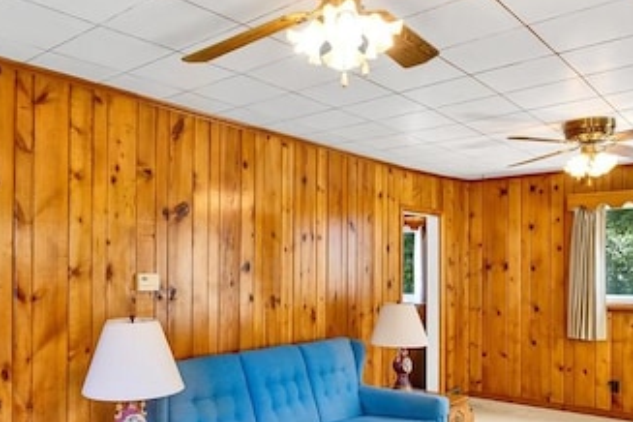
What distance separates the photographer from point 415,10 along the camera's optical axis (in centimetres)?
251

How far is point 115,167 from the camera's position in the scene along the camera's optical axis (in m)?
3.33

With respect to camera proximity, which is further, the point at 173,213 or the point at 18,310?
the point at 173,213

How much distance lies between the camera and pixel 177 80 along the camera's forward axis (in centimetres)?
324

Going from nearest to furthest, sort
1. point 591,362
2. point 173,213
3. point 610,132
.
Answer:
1. point 173,213
2. point 610,132
3. point 591,362

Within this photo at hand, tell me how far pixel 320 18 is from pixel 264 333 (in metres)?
2.81

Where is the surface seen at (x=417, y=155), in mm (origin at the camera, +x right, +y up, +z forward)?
(844, 459, 5510)

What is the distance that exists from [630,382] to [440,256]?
2107 mm

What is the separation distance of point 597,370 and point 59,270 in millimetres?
5343

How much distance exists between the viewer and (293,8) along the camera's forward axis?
248 cm

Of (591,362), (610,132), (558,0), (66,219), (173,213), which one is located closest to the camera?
(558,0)

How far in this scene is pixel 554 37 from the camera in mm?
2866

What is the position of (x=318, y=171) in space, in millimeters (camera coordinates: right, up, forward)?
(-5, 303, 4956)

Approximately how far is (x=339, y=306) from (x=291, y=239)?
0.85 metres

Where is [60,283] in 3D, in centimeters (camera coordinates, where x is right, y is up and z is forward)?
(-131, -37, 299)

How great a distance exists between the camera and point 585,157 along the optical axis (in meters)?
4.37

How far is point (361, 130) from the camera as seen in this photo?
14.7 ft

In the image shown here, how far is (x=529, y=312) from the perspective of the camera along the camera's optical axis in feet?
21.9

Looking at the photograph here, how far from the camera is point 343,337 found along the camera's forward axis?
4.81 metres

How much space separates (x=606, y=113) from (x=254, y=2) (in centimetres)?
275

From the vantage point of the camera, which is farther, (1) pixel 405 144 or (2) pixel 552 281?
(2) pixel 552 281

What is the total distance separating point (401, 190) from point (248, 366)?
2964mm

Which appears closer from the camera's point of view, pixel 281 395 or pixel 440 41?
pixel 440 41
